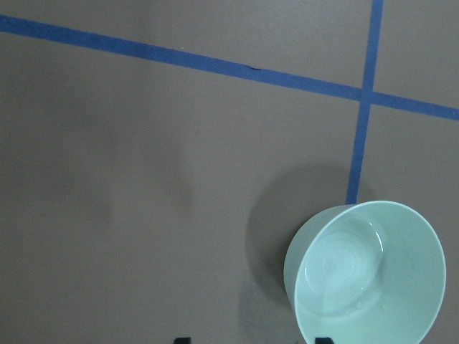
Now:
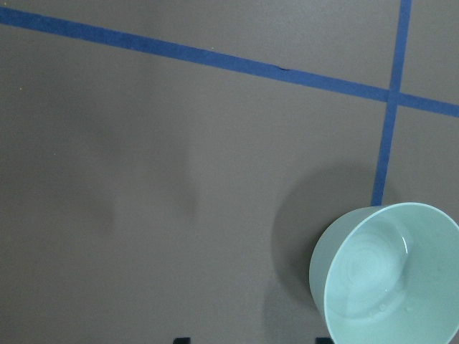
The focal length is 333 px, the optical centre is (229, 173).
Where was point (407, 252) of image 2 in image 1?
[382, 250]
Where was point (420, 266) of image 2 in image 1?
[396, 263]
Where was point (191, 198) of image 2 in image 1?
[164, 198]
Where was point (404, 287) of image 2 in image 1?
[380, 285]
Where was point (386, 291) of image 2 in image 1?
[362, 289]
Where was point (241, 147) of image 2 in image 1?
[213, 147]
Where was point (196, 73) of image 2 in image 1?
[167, 73]
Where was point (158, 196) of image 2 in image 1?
[129, 196]
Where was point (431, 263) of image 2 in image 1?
[406, 260]
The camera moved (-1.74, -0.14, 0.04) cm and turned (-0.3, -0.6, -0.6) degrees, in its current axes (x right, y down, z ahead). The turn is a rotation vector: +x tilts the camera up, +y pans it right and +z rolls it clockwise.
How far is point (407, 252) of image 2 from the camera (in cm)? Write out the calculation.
Same point in image 1: (382, 250)
Lens distortion: small
Without the rotation = (382, 250) rotated by (0.3, 0.6, 0.6) degrees = (385, 250)
Disparity in x = 385 - 407 = -22 px
Pixels from centre = 385 - 229 = 156 px
Depth = (focal length * move right - pixels from centre * move ahead) / disparity = (333 * (-1.74) - 156 * 0.04) / (-22) = (-579.42 - 6.24) / (-22) = -585.66 / (-22) = 26.6 cm
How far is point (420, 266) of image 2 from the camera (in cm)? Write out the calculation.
Same point in image 1: (396, 263)
Lens distortion: small
Without the rotation = (396, 263) rotated by (0.3, 0.6, 0.6) degrees = (399, 263)
Disparity in x = 399 - 420 = -21 px
Pixels from centre = 399 - 229 = 170 px
Depth = (focal length * move right - pixels from centre * move ahead) / disparity = (333 * (-1.74) - 170 * 0.04) / (-21) = (-579.42 - 6.8) / (-21) = -586.22 / (-21) = 27.9 cm
